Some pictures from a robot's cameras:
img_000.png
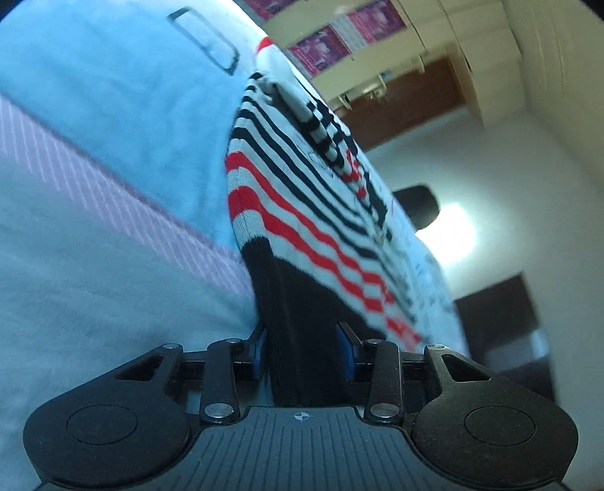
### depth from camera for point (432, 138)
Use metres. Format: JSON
{"result_m": 3.23}

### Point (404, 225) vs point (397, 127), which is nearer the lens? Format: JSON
{"result": "point (404, 225)"}

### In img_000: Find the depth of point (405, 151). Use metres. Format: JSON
{"result_m": 3.44}

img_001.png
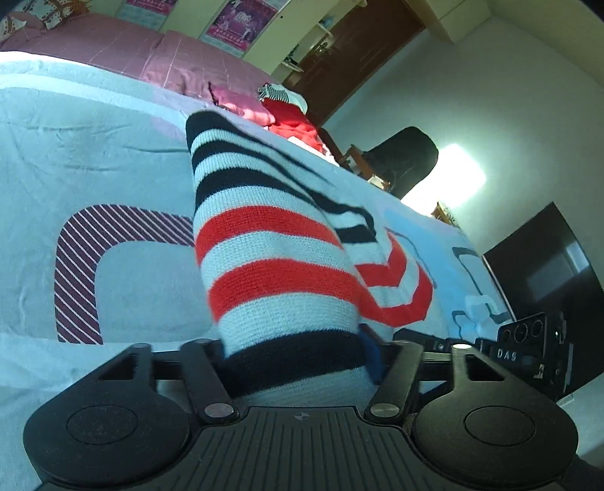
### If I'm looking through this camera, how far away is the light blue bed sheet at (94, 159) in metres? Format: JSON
{"result_m": 0.14}

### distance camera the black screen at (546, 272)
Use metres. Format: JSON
{"result_m": 1.40}

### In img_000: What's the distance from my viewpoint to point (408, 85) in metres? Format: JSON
{"result_m": 2.82}

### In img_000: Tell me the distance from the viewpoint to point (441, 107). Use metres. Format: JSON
{"result_m": 3.07}

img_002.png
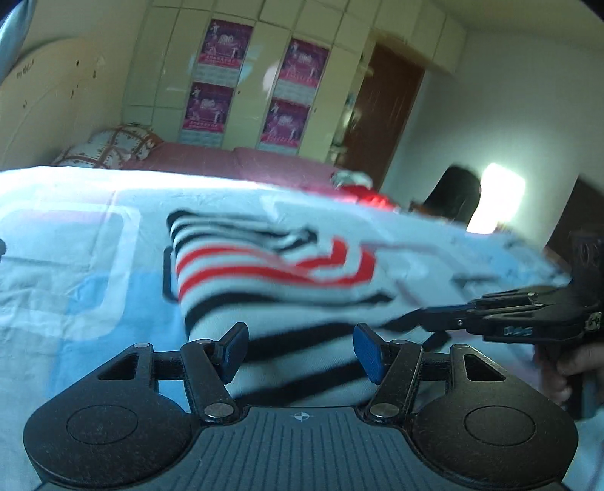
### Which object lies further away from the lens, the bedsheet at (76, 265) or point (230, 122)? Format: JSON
{"result": "point (230, 122)"}

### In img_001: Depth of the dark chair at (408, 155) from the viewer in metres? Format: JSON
{"result_m": 2.42}

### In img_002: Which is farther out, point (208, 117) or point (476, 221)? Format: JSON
{"result": "point (476, 221)"}

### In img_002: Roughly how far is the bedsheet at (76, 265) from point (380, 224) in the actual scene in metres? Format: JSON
{"result_m": 0.56}

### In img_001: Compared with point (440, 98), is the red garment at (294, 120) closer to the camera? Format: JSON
{"result": true}

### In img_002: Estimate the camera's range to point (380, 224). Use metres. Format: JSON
{"result_m": 0.60}

